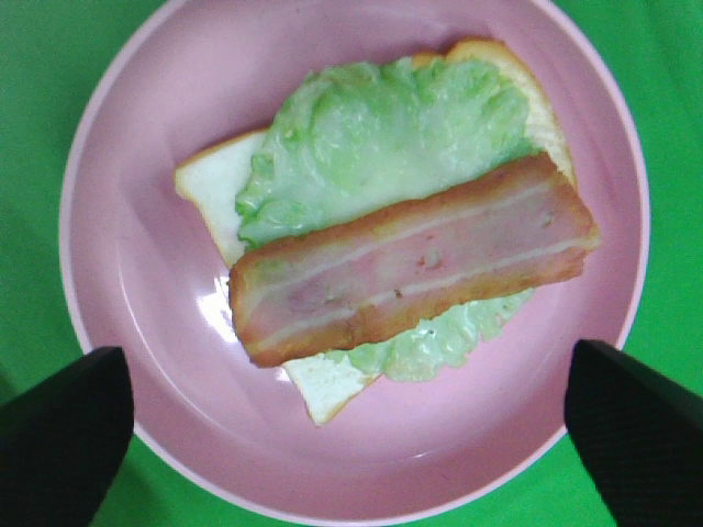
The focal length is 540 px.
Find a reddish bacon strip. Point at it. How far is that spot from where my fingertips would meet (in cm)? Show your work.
Where the fingertips would meet: at (348, 381), depth ≈ 12.1 cm
Reddish bacon strip: at (355, 282), depth ≈ 19.2 cm
Forward = object depth - fingertip depth = 19.2 - 12.1 = 7.1 cm
Right of the fingertips ≈ 0.2 cm
Down from the fingertips ≈ -1.6 cm
Total distance = √(forward² + right² + down²) = √(7.1² + 0.2² + (-1.6)²) = 7.3 cm
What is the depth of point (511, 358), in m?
0.232
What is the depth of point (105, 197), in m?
0.189
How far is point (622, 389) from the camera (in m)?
0.101
